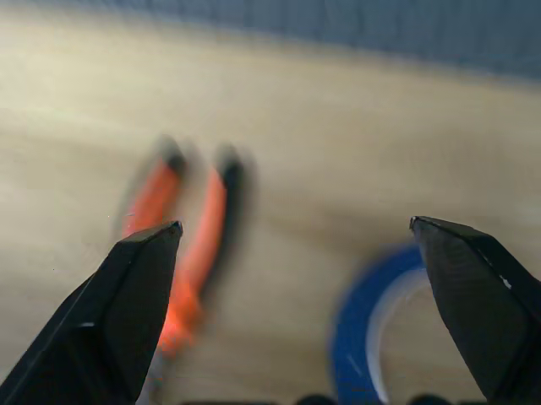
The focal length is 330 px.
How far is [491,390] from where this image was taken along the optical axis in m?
0.069

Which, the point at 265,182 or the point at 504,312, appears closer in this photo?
the point at 504,312

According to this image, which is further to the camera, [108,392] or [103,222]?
[103,222]

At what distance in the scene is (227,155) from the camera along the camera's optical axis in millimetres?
193

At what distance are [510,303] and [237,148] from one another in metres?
0.155

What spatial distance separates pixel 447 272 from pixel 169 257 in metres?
0.074

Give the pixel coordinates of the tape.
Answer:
(372, 337)

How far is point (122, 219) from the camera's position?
0.178 meters

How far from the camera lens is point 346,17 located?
8.22 inches

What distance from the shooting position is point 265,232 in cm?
17.3

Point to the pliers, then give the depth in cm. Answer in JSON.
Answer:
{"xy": [202, 245], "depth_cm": 17.0}

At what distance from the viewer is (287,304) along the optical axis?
0.523 ft

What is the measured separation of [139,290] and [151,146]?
0.140 metres

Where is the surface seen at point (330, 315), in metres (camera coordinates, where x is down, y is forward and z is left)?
(0.053, 0.156, -0.031)

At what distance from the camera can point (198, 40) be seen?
23.8cm

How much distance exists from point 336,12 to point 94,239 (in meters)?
0.197

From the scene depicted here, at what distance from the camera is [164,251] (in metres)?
0.090

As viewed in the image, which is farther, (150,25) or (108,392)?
(150,25)

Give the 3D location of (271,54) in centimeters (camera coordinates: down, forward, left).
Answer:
(-10.4, 23.2, -0.4)
